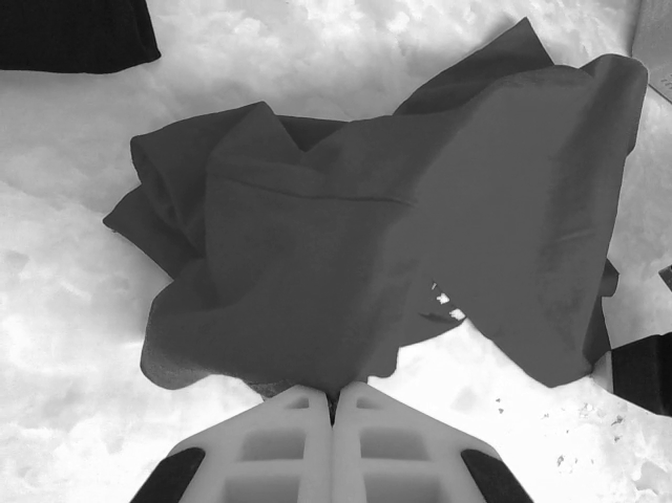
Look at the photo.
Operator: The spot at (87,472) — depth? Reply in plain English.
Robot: It's about 22.5 cm away.
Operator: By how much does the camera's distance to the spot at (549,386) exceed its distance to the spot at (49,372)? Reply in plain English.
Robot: 12.2 cm, approximately.
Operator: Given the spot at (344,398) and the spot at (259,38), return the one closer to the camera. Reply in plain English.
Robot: That's the spot at (344,398).
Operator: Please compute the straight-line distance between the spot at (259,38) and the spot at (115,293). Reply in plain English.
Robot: Approximately 20.6 cm.
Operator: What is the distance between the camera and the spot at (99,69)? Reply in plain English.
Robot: It's about 25.1 cm away.
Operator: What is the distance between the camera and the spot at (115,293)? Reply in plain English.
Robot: Its depth is about 24.3 cm.
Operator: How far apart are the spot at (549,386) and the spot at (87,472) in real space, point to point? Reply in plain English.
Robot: 34.3 cm
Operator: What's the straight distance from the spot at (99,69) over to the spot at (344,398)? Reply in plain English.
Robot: The distance is about 26.4 cm.
